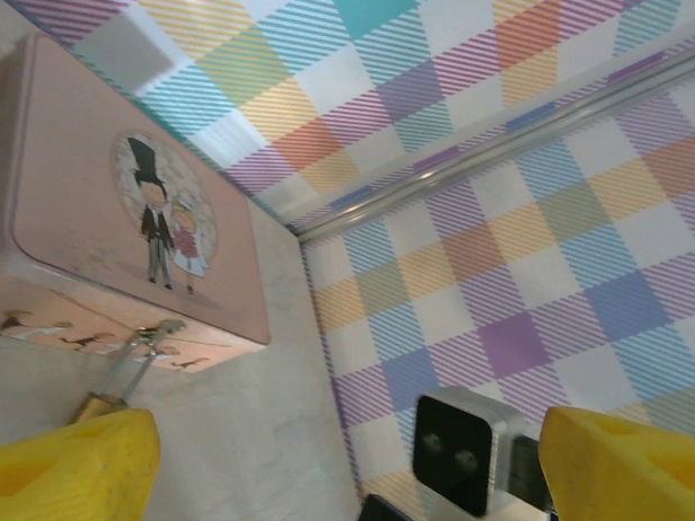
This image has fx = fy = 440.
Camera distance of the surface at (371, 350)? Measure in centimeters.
80.0 cm
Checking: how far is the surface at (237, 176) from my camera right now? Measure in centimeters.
71.8 cm
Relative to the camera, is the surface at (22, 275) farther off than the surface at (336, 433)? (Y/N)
N
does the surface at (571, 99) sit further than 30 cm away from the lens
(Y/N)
Y
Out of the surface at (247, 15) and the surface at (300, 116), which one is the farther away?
the surface at (300, 116)
